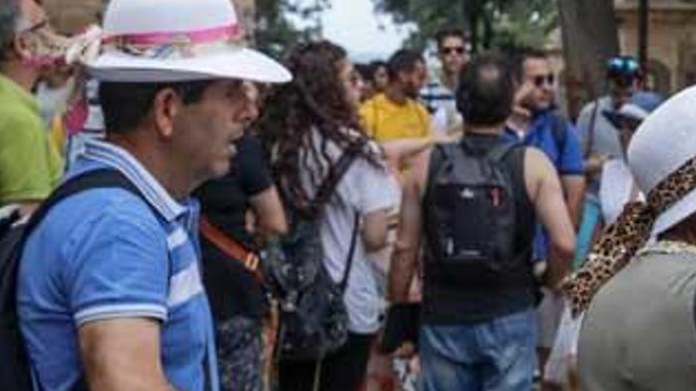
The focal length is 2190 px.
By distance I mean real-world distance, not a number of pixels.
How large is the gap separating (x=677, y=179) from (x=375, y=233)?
5.01 meters

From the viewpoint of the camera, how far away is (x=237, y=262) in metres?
7.40

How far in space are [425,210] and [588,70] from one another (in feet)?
42.7

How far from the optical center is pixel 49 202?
3782 mm

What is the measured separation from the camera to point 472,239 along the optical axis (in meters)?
8.10

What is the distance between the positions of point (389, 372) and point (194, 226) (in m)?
6.06

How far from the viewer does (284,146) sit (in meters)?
8.67

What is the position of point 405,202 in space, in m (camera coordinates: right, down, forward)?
(0.22, 0.03, 8.35)

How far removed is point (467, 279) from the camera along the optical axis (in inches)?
320

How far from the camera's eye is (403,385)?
10121mm

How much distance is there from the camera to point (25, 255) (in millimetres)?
3761

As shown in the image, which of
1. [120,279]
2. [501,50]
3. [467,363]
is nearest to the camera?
[120,279]

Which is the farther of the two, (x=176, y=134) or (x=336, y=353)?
(x=336, y=353)

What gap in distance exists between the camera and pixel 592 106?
1272 cm

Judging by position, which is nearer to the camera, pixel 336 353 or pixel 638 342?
pixel 638 342

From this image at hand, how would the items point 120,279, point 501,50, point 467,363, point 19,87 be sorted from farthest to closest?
1. point 501,50
2. point 467,363
3. point 19,87
4. point 120,279

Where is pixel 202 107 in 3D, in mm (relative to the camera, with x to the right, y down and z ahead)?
(-256, -154, 3848)

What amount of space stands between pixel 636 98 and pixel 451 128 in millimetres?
3043

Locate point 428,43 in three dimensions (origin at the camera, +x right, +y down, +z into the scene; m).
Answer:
(2.03, -3.85, 55.63)

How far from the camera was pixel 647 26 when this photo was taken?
26.4 m

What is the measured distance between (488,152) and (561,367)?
1.78 m

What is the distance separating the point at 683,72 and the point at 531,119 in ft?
50.2

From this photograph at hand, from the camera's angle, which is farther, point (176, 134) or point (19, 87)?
point (19, 87)
